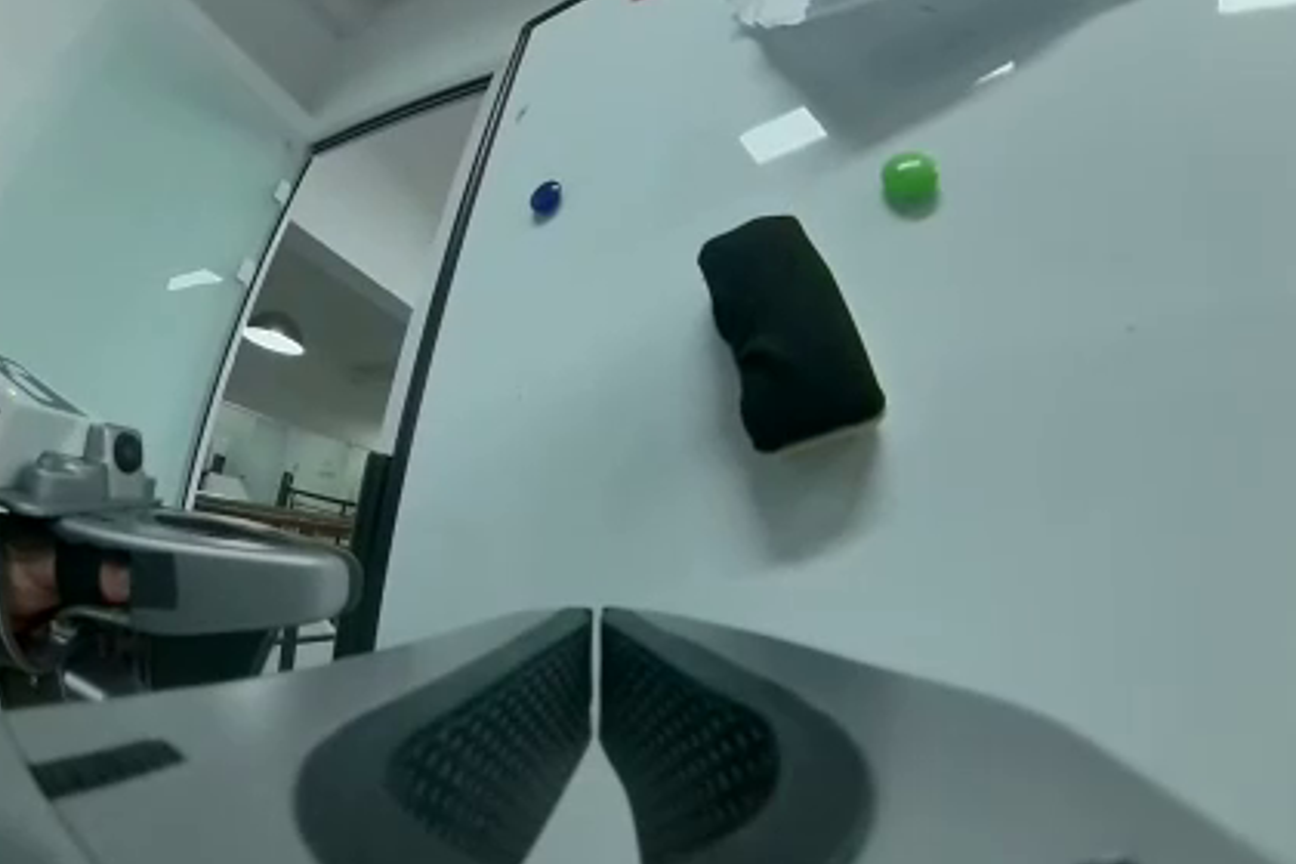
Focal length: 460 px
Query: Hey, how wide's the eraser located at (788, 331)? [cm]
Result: 5.3 cm
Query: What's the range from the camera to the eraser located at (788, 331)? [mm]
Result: 180 mm
